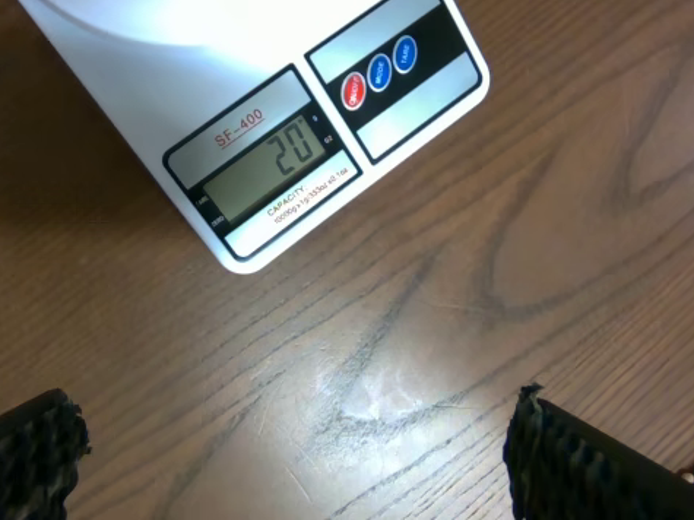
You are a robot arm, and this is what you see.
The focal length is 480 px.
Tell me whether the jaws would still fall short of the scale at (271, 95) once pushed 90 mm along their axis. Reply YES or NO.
YES

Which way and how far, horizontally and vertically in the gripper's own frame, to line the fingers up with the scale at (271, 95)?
0.4 in left / 1.8 in up

